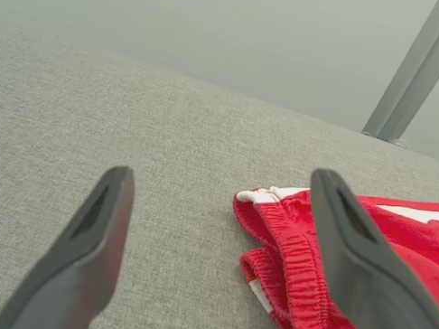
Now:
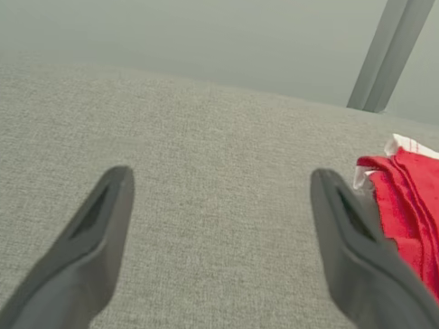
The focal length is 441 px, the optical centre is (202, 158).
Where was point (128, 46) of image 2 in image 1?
[157, 40]
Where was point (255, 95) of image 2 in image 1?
[281, 111]
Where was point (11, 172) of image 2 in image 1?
[43, 160]
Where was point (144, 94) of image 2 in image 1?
[175, 96]
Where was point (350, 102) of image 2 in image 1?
[367, 126]
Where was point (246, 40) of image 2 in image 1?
[274, 51]
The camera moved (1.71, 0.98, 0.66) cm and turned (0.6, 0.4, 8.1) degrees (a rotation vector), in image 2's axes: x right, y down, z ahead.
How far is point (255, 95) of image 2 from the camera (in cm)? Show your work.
Same point in image 1: (281, 111)
Lens distortion: small
Without the rotation = (281, 111) rotated by (-0.6, -0.4, -8.1) degrees = (271, 105)
Shift in x = 271 - 255 = 16 px
Pixels from centre = 271 - 202 = 69 px
Depth = (focal length * move right - pixels from centre * move ahead) / shift = (441 * 1.71 - 69 * 0.66) / 16 = (754.11 - 45.54) / 16 = 708.57 / 16 = 44.3 cm
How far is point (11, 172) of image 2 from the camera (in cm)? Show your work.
Same point in image 1: (43, 160)
Lens distortion: small
Without the rotation = (43, 160) rotated by (-0.6, -0.4, -8.1) degrees = (42, 187)
Shift in x = 42 - 11 = 31 px
Pixels from centre = 42 - 202 = -160 px
Depth = (focal length * move right - pixels from centre * move ahead) / shift = (441 * 1.71 - (-160) * 0.66) / 31 = (754.11 - (-105.6)) / 31 = 859.71 / 31 = 27.7 cm
